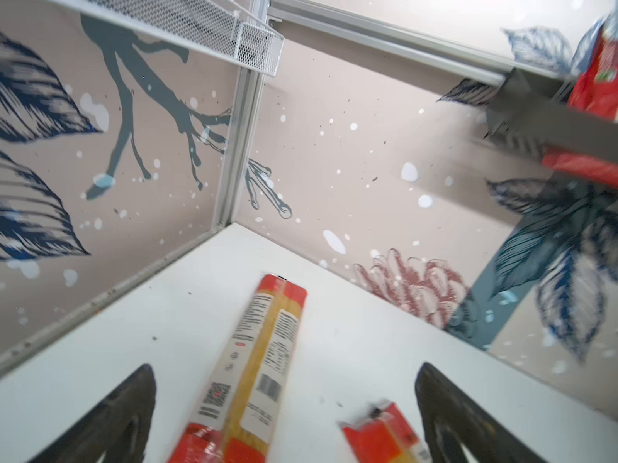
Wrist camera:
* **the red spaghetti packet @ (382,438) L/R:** right
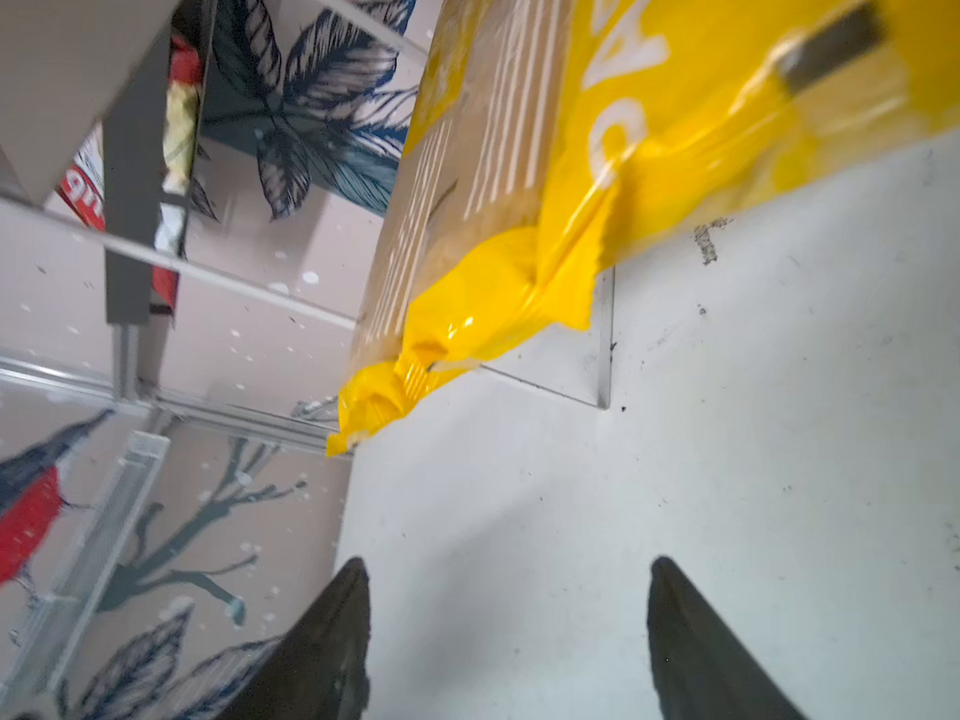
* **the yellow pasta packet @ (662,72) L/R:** right
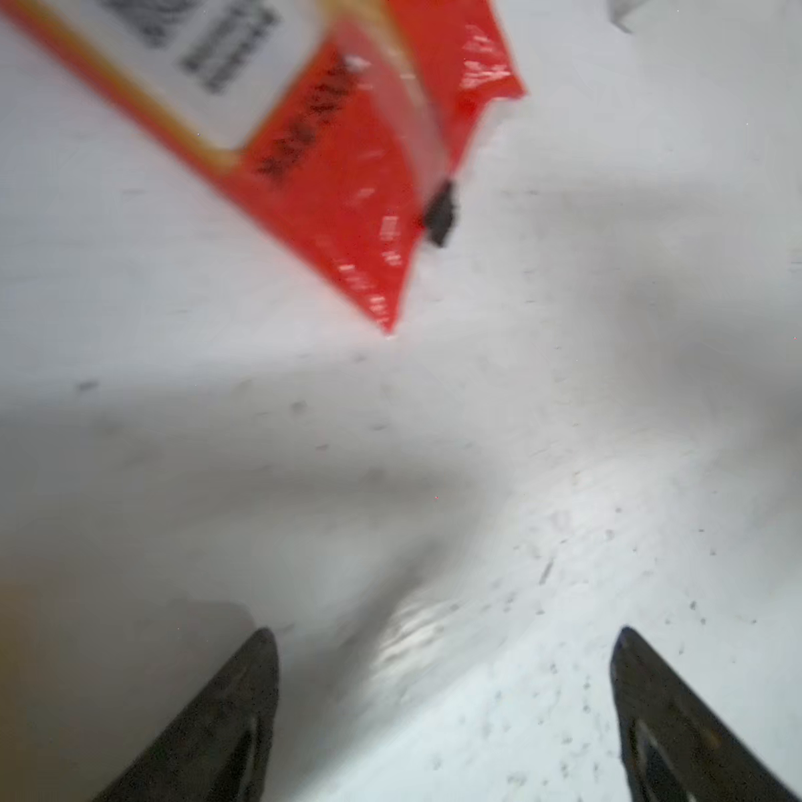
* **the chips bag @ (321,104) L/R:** left
